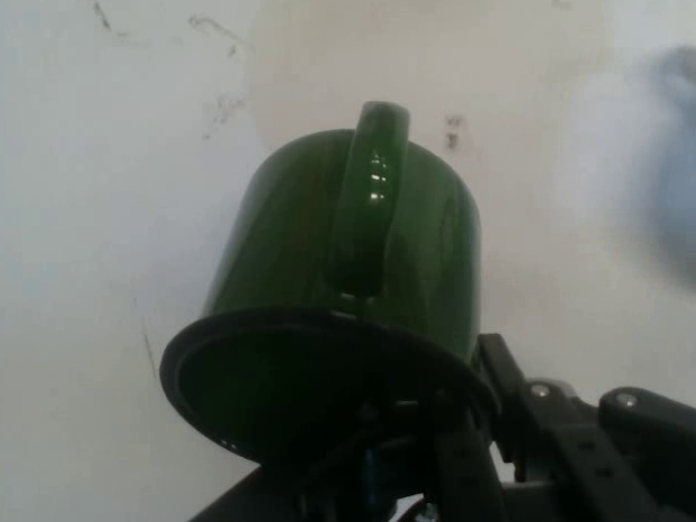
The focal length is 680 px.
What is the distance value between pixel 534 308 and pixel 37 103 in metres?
0.27

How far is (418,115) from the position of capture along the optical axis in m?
0.31

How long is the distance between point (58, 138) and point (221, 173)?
94mm

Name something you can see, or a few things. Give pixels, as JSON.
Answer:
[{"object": "green mug", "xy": [356, 285]}]

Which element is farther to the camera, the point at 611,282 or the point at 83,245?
the point at 83,245

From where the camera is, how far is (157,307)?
14.18 inches

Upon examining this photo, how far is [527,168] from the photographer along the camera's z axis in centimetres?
30.0

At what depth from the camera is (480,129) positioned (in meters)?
0.30

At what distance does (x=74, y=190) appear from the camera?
1.189 ft

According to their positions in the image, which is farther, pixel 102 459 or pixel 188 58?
pixel 102 459

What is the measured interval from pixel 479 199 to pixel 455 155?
0.02 meters

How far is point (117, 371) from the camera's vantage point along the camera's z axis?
1.224ft

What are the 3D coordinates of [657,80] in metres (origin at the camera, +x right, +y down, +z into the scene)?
(0.127, -0.075, 0.282)

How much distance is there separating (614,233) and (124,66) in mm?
248

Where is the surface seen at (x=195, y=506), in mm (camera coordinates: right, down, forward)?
(-83, 135, 374)

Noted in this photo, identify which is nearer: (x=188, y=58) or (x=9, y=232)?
(x=188, y=58)

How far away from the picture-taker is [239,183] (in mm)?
337

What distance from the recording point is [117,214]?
1.174 feet
